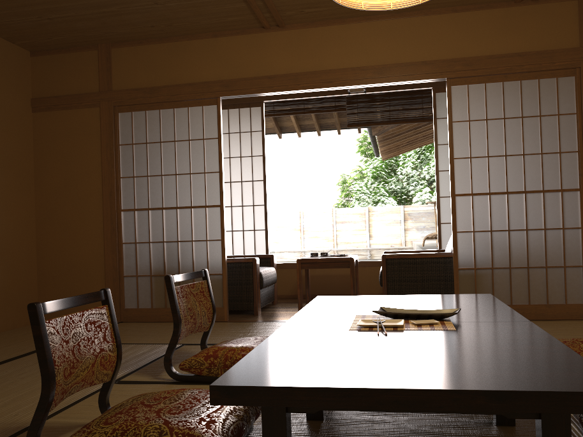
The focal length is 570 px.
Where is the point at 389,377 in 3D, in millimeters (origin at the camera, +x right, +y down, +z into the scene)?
(253, 412, 1458)

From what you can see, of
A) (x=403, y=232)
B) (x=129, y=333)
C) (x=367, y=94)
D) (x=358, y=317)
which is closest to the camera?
(x=358, y=317)

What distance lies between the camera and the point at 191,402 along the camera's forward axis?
1.94 meters

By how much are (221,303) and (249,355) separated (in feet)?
19.9

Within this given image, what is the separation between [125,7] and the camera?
14.2 ft

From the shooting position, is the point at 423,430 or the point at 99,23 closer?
the point at 423,430

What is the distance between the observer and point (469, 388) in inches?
52.4

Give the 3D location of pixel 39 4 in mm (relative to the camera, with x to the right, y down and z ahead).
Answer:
(-1865, -1586, 4197)

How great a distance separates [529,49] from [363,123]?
2231 millimetres

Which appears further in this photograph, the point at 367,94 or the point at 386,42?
the point at 367,94

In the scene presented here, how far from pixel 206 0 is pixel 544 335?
11.2 feet

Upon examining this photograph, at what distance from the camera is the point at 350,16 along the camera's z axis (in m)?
4.66

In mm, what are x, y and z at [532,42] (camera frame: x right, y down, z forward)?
(1873, -1366, 4430)

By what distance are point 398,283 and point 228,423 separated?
10.9 feet

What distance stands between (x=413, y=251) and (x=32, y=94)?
391 centimetres

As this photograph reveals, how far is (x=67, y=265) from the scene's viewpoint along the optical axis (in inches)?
202

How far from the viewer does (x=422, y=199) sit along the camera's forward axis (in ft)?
52.8

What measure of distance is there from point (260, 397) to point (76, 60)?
4.59m

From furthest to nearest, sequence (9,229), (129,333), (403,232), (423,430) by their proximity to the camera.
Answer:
(403,232)
(9,229)
(129,333)
(423,430)

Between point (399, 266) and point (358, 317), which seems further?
point (399, 266)

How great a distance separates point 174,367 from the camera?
10.5 feet

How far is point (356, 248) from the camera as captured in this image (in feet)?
40.2

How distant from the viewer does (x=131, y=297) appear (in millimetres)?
8671
